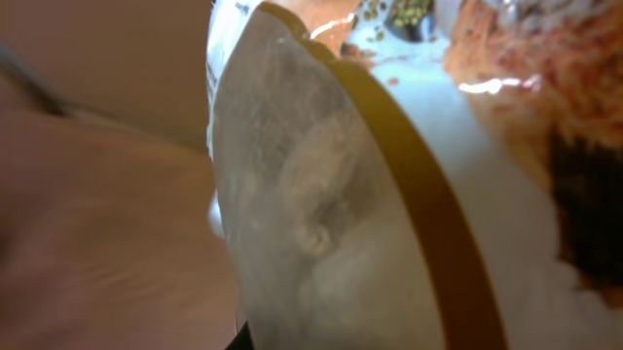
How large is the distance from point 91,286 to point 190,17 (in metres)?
0.40

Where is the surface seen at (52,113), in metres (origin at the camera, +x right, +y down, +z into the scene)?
(-0.594, -0.140, 0.723)

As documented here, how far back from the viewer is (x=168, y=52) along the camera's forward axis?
443 mm

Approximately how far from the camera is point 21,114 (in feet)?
2.32

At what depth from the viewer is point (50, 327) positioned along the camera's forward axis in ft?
1.40

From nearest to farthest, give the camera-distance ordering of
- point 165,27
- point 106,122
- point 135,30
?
point 165,27
point 135,30
point 106,122

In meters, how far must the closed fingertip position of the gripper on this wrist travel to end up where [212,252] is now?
0.42

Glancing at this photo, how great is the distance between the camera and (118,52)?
19.06 inches

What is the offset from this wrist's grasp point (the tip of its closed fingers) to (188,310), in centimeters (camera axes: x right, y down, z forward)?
(-16.5, 15.3, 33.5)

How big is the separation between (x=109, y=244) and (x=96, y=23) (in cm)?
33.2

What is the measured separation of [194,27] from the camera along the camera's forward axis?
387 mm

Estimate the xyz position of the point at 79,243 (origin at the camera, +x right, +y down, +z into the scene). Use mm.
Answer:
(-368, 112, 502)

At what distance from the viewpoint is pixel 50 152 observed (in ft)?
2.07

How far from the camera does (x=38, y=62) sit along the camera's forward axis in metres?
0.60

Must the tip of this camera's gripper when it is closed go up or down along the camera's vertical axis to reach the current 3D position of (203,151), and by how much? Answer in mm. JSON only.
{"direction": "up", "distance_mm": 78}

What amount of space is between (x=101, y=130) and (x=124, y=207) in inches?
8.84

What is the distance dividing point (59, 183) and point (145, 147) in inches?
6.33

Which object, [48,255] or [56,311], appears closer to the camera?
[56,311]

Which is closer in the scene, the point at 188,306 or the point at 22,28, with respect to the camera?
the point at 188,306

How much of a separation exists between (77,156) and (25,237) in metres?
0.17

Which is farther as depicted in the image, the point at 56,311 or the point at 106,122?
the point at 106,122

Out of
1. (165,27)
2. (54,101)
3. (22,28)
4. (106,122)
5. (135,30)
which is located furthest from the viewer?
(54,101)

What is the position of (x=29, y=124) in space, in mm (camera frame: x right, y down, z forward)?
(-609, -106, 683)

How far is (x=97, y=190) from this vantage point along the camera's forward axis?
22.24 inches

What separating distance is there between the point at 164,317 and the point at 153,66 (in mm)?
365

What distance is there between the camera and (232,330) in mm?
413
